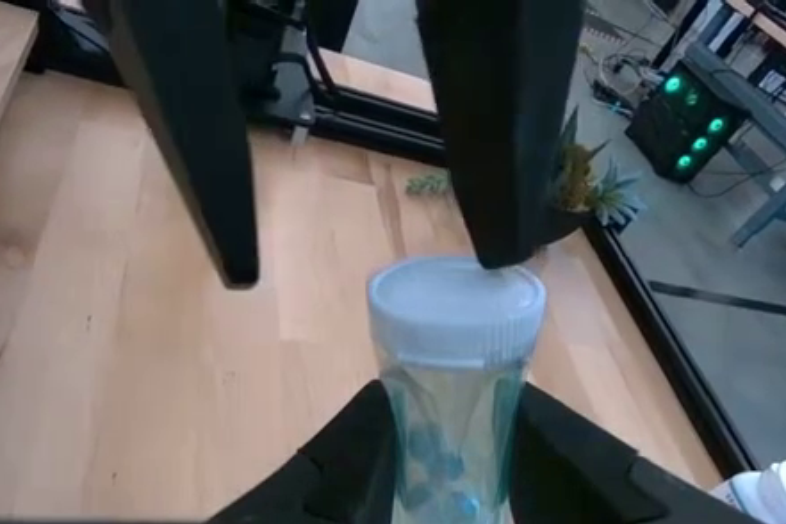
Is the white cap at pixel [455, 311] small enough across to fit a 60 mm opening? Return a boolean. True
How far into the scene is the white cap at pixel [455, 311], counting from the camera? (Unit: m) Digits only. 0.082
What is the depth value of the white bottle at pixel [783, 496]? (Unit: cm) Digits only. 32.7
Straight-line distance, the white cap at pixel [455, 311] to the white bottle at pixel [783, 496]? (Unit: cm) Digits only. 34.1
